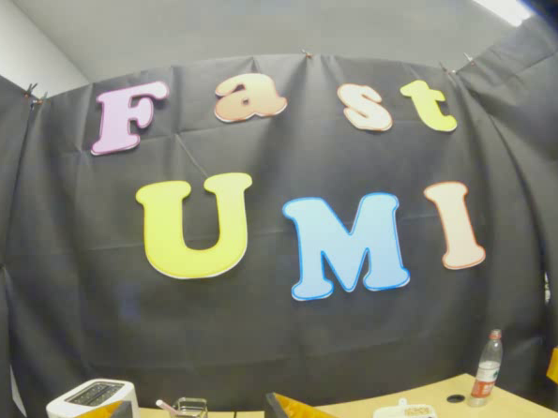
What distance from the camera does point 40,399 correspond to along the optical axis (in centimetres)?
58.3

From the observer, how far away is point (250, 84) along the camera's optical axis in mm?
1090

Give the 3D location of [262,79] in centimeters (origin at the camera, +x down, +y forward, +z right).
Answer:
(-59.3, 110.5, -3.4)

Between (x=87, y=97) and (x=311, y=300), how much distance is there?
49.89 inches

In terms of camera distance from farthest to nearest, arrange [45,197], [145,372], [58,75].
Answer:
[58,75] > [45,197] > [145,372]

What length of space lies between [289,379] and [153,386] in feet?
1.37

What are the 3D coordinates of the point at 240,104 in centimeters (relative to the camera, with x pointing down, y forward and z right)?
(-44.3, 104.9, -11.9)

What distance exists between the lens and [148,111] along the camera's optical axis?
1.02 m

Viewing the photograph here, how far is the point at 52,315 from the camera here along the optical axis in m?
0.70

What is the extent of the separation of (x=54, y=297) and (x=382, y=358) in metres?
1.08

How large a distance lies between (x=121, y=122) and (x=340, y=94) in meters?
0.85

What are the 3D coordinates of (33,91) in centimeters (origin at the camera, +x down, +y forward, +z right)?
(-78.7, 106.3, -118.2)

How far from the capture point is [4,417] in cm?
39.7

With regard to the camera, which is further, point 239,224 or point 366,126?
point 366,126

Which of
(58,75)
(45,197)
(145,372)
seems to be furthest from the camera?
(58,75)

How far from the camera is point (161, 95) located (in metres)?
1.03

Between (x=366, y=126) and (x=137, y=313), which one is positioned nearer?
(x=137, y=313)

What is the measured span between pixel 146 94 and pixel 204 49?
4.972 ft

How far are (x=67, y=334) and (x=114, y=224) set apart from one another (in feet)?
1.48

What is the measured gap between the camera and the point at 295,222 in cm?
88.3

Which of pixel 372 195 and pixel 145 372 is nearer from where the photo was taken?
pixel 145 372

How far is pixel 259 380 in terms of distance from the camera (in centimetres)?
73.6

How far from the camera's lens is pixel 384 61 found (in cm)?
118.5
